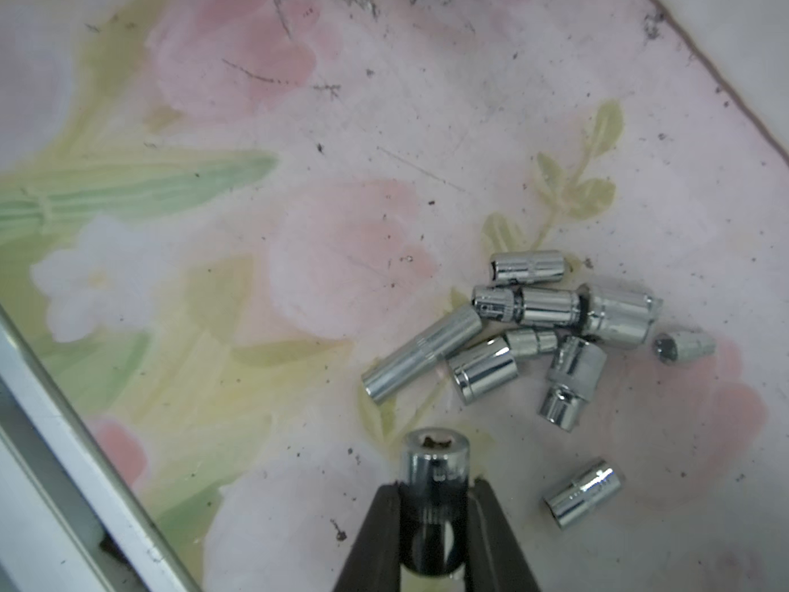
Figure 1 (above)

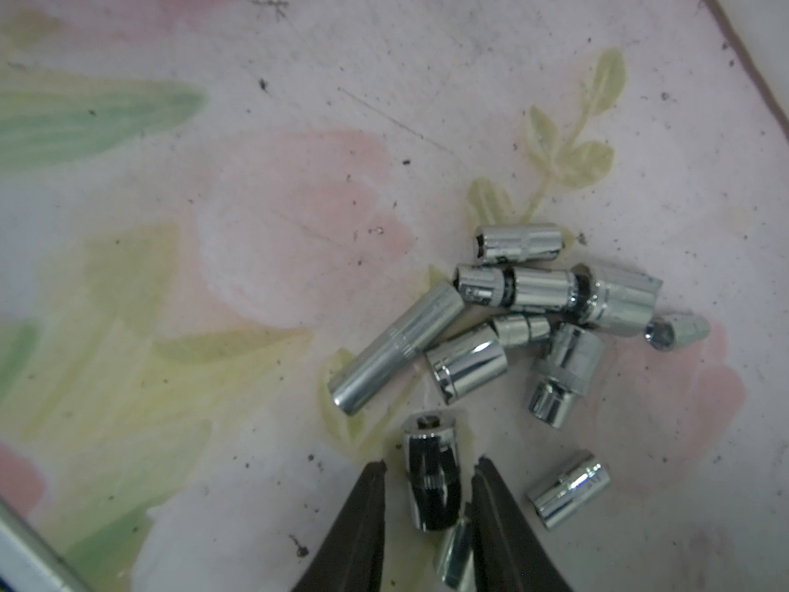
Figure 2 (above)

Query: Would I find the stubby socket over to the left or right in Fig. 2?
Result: right
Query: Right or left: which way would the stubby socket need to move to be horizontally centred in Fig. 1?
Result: left
